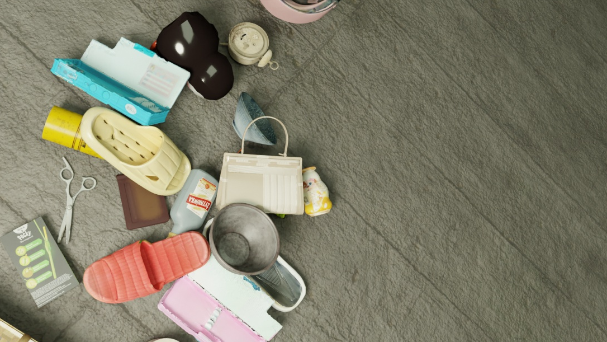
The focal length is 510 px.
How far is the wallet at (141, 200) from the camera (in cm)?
105.1
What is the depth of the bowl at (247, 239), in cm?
100.5
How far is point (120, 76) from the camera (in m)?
0.992
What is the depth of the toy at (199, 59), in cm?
109.4
